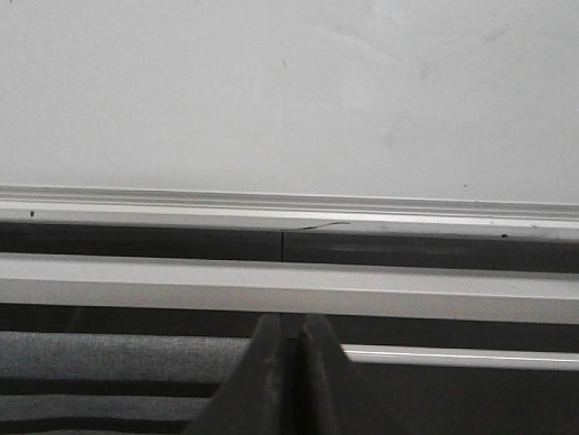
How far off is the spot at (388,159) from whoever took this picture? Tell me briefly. Roughly 24.0 cm from the viewpoint.
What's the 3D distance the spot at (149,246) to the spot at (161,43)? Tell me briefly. Estimated: 11.0 cm.
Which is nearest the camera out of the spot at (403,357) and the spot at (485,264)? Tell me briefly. Looks like the spot at (485,264).
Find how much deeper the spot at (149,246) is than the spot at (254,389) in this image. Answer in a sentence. Depth difference is 19.8 cm.
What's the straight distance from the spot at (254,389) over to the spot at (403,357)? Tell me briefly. Looks like 26.3 cm.
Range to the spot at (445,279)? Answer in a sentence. The camera is 28.7 cm from the spot at (445,279).
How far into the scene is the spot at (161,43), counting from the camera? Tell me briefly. About 21.0 cm.
